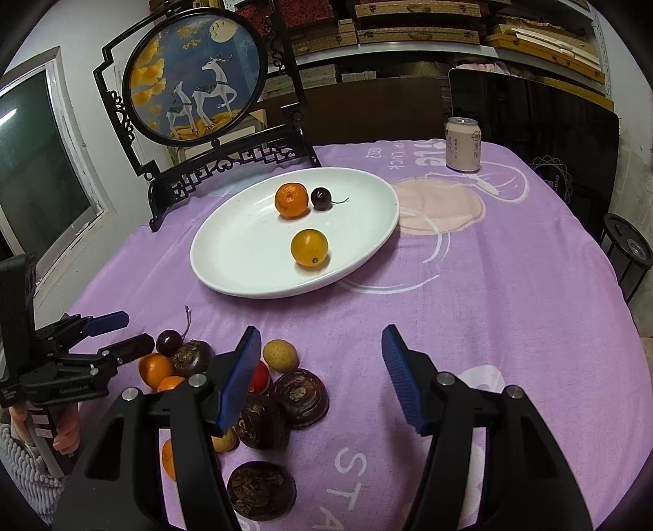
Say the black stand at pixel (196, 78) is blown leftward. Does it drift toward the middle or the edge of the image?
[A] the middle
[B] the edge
B
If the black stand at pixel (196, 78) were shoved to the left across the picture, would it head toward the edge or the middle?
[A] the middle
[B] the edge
B
